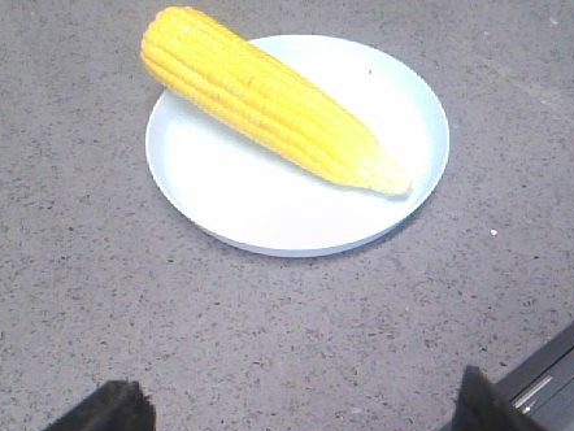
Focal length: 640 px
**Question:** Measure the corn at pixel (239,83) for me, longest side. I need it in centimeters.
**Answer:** 17.9

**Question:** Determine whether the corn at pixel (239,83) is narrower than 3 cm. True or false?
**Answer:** false

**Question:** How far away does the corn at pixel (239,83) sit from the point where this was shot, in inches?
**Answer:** 14.2

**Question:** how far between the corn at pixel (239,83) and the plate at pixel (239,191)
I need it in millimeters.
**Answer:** 61

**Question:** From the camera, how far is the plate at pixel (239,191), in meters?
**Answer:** 0.380

